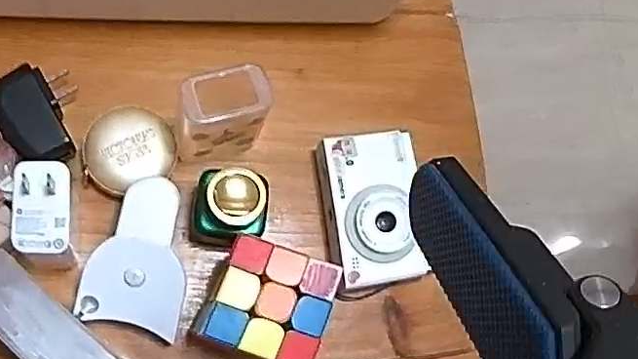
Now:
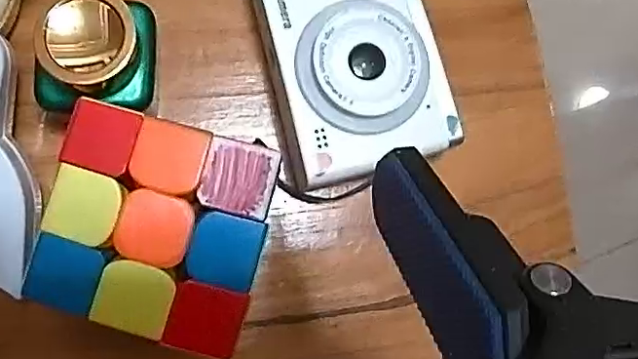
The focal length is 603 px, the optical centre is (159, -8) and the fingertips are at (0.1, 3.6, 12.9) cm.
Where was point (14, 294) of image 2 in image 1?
[170, 339]
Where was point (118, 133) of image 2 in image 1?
[260, 252]
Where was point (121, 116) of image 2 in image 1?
[261, 244]
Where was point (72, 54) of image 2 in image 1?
[237, 208]
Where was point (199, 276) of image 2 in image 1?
[296, 328]
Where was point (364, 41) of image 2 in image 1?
[386, 210]
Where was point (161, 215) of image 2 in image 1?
[280, 296]
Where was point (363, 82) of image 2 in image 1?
[382, 233]
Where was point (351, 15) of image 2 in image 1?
[380, 194]
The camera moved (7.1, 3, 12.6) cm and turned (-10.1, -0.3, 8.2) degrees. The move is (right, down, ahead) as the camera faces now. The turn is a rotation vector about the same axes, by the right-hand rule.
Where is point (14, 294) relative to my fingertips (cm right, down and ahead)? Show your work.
Same point in image 1: (170, 339)
Lens distortion: too large to triangulate
Depth by eye: about 16.0 cm
Right of the camera: about -4.3 cm
Down from the camera: about 9.0 cm
From the fingertips = (right, down, depth) - fingertips = (-4.3, 9.0, 16.0) - (0.1, 3.6, 12.9) = (-4.4, 5.4, 3.1) cm
Is that point where the fingertips would close? no
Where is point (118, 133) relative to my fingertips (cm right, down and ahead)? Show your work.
Same point in image 1: (260, 252)
Lens distortion: too large to triangulate
Depth by eye: about 14.5 cm
Right of the camera = (x - centre x) * depth / focal length = (118 - 159) * 14.5 / 603 = -1.0 cm
Down from the camera = (y - centre y) * depth / focal length = (133 - (-8)) * 14.5 / 603 = 3.4 cm
From the fingertips = (right, down, depth) - fingertips = (-1.0, 3.4, 14.5) - (0.1, 3.6, 12.9) = (-1.1, -0.2, 1.6) cm
Is that point where the fingertips would close? no
